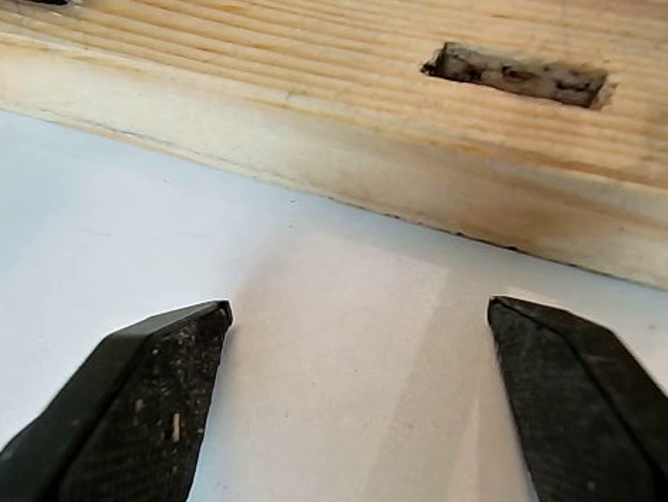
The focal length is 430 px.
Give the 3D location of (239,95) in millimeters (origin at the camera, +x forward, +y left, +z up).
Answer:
(112, 23, 38)

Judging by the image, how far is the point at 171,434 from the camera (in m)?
0.07

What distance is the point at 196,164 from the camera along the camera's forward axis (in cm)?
14.1

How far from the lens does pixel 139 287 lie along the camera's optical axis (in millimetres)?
115

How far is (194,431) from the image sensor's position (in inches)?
3.27

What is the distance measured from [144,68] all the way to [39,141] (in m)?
0.06

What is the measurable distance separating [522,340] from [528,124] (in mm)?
46

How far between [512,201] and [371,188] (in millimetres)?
36

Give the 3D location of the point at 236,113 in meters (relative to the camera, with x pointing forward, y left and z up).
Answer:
(0.117, 0.025, 0.036)

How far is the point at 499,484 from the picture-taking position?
8.1 centimetres

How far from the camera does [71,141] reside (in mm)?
151

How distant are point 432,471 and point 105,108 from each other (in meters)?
0.14

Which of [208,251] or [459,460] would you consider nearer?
[459,460]

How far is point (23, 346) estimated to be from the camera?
0.11 m

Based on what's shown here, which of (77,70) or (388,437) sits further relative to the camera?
(77,70)

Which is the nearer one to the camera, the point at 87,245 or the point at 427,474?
the point at 427,474

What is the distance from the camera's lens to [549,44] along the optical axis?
0.11 meters

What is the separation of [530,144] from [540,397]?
5.1 centimetres

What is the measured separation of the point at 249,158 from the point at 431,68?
0.181ft

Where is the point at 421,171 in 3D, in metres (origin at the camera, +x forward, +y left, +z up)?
(0.104, -0.021, 0.019)

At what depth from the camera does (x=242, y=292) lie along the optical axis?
11.2cm
